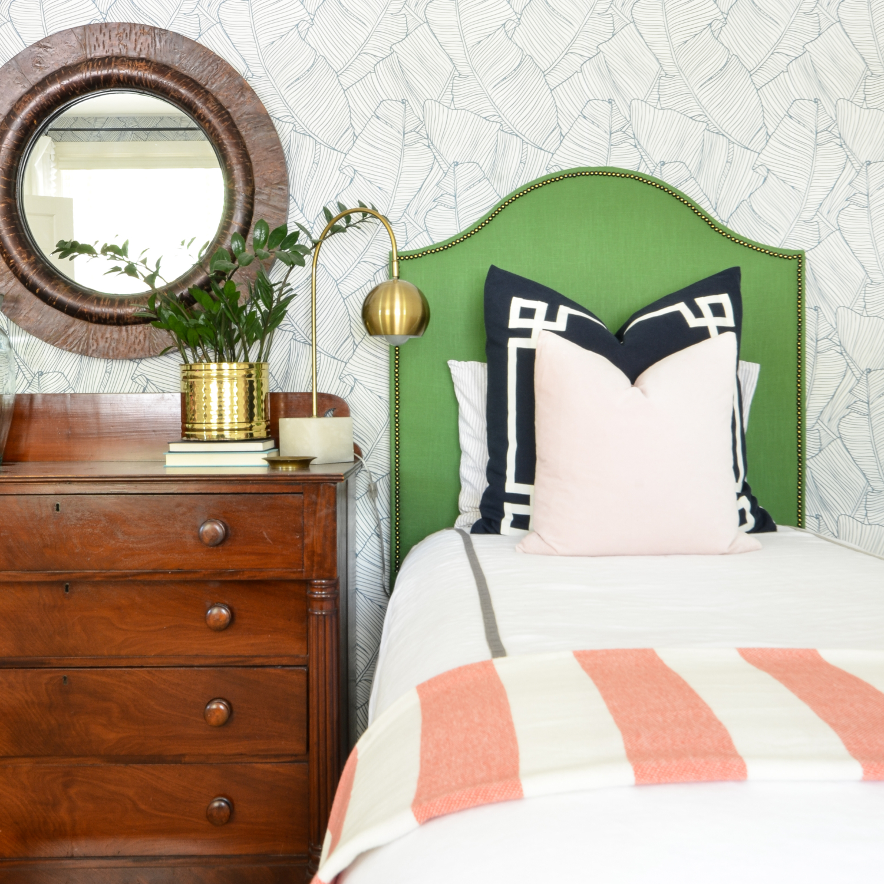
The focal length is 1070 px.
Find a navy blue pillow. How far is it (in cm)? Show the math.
Position in the image: (620, 348)
Edges: (488, 412), (740, 319)
Span in pixels = sqrt((740 - 488)^2 + (412 - 319)^2) = 269 px
Physical span ≈ 58.5 cm
Distance from the camera = focal length * physical span / span in pixels = 1070 * 58.5 / 269 = 232.7 cm
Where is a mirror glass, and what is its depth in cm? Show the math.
Position in the image: (122, 189)
Edges: (28, 155), (219, 223)
Span in pixels = sqrt((219 - 28)^2 + (223 - 155)^2) = 203 px
Physical span ≈ 47.8 cm
Distance from the camera = focal length * physical span / span in pixels = 1070 * 47.8 / 203 = 252.0 cm
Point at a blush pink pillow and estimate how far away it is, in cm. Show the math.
Position in the image: (634, 454)
Edges: (602, 356), (660, 554)
Span in pixels = sqrt((660 - 602)^2 + (554 - 356)^2) = 206 px
Physical span ≈ 39.3 cm
Distance from the camera = focal length * physical span / span in pixels = 1070 * 39.3 / 206 = 204.1 cm
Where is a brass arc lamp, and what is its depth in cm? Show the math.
Position in the image: (380, 321)
Edges: (313, 461), (389, 222)
Span in pixels = sqrt((389 - 313)^2 + (461 - 222)^2) = 251 px
Physical span ≈ 54.2 cm
Distance from the camera = focal length * physical span / span in pixels = 1070 * 54.2 / 251 = 231.1 cm
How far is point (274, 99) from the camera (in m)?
2.556
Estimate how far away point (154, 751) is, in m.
2.079
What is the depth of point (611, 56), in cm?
256.7
